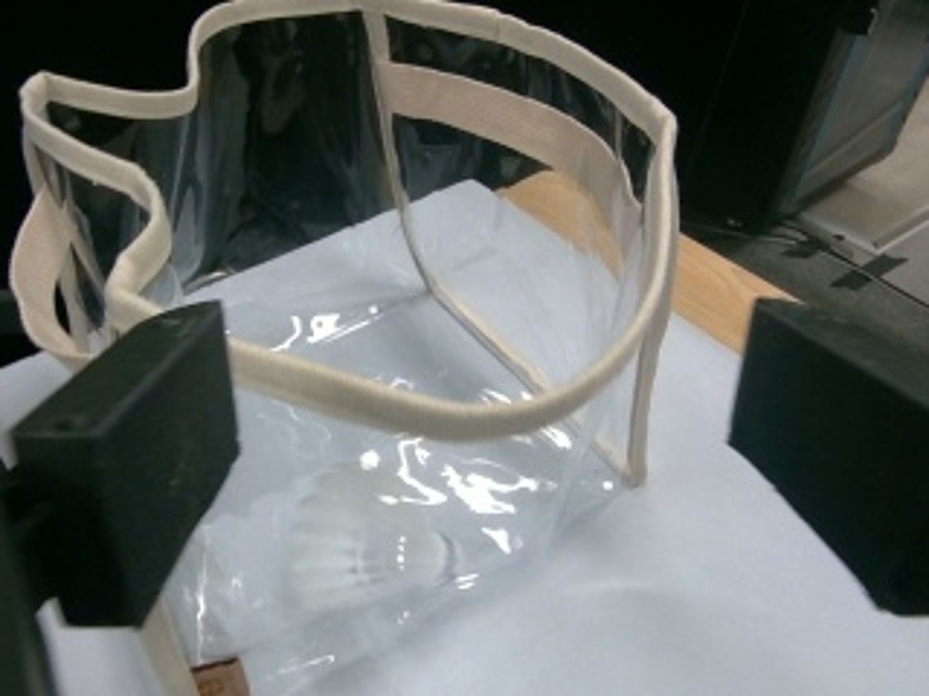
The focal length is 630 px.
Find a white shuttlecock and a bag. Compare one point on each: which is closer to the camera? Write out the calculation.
White shuttlecock: pixel (367, 552), depth ≈ 31.9 cm
Bag: pixel (396, 181), depth ≈ 37.7 cm
Compare the depths: 31.9 < 37.7
Answer: white shuttlecock
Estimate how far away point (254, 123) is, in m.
0.34
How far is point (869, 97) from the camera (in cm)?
150.5
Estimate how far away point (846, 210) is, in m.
1.72
